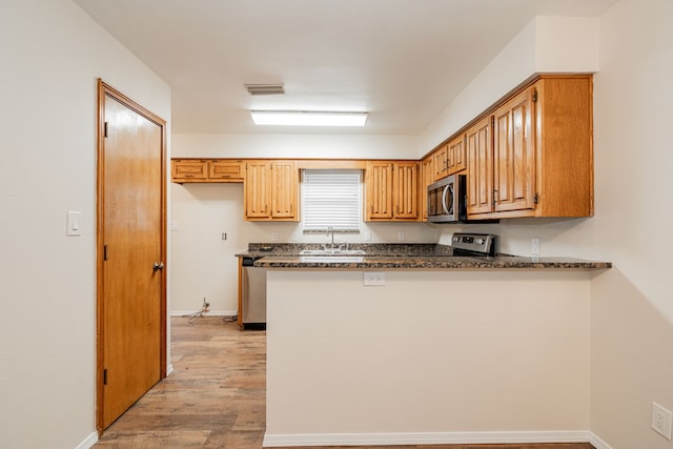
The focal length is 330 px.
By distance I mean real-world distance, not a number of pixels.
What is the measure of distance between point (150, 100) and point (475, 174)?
269cm

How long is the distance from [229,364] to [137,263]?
129 cm

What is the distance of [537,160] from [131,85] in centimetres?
272

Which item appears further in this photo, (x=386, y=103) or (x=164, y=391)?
(x=386, y=103)

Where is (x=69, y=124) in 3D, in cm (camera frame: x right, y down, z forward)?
(-141, -53, 173)

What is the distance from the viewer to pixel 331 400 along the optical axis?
191 centimetres

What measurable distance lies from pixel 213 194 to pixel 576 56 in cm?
423

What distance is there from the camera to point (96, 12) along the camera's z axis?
72.7 inches

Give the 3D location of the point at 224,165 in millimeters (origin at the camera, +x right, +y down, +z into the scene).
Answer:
(-1466, -771, 4289)

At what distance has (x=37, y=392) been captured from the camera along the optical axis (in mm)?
1528

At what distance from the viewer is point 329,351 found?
1922 millimetres

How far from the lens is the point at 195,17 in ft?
6.22

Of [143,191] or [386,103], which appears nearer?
[143,191]

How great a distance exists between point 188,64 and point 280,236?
2603mm

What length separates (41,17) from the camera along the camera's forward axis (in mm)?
1562

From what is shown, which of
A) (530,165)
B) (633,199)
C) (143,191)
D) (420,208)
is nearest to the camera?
(633,199)

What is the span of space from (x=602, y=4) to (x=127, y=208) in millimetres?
3124

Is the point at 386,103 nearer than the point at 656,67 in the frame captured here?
No

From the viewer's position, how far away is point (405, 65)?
8.09 ft

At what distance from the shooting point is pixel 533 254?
2.54 meters

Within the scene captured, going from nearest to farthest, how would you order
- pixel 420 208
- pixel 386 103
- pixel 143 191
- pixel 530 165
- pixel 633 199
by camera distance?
pixel 633 199 < pixel 530 165 < pixel 143 191 < pixel 386 103 < pixel 420 208

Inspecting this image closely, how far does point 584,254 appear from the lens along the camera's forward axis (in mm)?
2002

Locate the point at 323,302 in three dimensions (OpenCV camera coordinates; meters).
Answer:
(-0.08, 0.46, 1.93)
